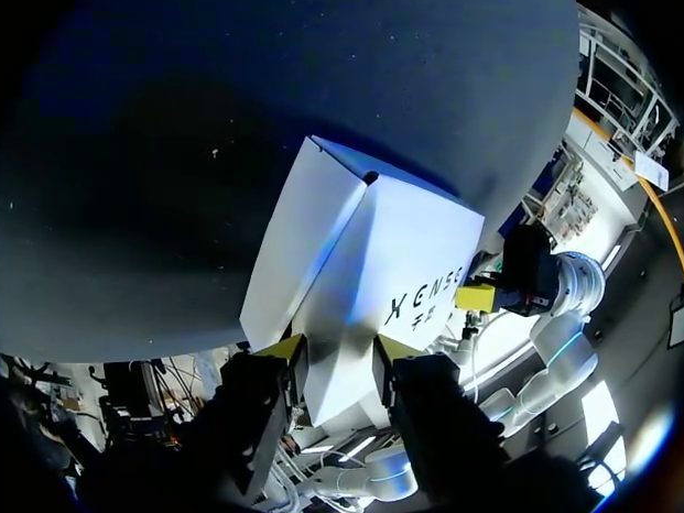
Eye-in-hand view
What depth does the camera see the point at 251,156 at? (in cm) 8.2 centimeters from the camera.
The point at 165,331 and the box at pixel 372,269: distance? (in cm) Roughly 15.0 centimeters in a straight line.
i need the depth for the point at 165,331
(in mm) About 125 millimeters.
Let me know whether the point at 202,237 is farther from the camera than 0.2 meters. no
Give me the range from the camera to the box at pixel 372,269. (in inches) The camera is 3.6 inches from the box at pixel 372,269.
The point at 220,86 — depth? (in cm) It's about 5.3 centimeters away.
